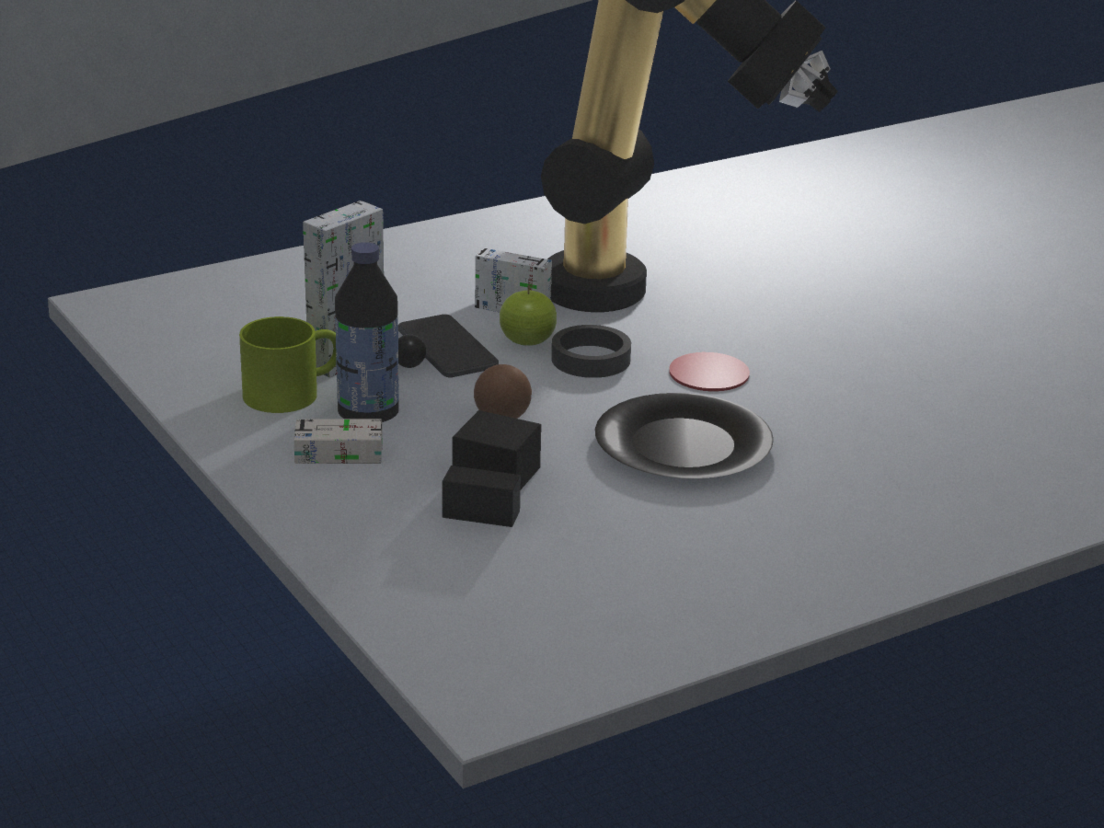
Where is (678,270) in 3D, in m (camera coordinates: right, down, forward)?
(0.167, -0.189, 2.731)

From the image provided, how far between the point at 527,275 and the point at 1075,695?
1.473 m

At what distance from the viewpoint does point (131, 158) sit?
18.381 feet

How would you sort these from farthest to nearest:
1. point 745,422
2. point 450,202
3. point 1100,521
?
point 450,202, point 745,422, point 1100,521

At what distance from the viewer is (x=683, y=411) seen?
2365mm

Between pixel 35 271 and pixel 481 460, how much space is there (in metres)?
2.999

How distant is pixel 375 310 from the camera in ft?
7.458

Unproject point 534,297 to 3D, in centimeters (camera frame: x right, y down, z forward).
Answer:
(-2.1, -14.0, 249.6)

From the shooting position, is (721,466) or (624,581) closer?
(624,581)

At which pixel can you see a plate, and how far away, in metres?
(684, 435), 2.322 metres

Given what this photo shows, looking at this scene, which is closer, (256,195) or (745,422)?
(745,422)

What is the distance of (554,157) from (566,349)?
239 mm

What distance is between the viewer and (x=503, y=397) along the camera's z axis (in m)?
2.307

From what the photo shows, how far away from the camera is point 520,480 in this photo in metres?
2.155

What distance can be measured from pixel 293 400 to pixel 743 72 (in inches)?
24.85

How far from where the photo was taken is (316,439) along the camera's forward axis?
88.21 inches

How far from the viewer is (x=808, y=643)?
6.474ft

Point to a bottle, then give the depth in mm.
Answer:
(366, 340), 2287 mm

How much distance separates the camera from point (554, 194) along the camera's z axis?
256.8 cm
